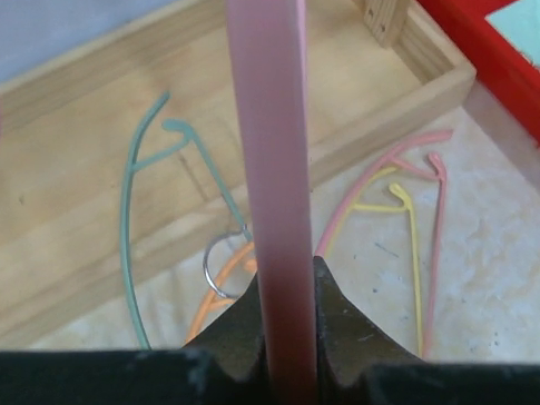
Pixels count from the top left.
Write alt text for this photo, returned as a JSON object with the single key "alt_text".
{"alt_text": "View from a gripper with a pink bar in front of its dark jaws, above a pale surface with colourful plastic pieces and a wooden tray."}
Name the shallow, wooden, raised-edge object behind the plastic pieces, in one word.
Tray
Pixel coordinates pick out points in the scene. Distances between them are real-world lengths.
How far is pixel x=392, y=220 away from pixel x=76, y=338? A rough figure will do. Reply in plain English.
Somewhere around 0.30 m.
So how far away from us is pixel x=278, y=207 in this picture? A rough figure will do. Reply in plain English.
I'd say 0.07 m.
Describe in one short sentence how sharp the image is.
The image is somewhat soft and blurry, with little fine detail.
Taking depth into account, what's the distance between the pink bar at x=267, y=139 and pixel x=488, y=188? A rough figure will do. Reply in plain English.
It comes to 0.43 m.
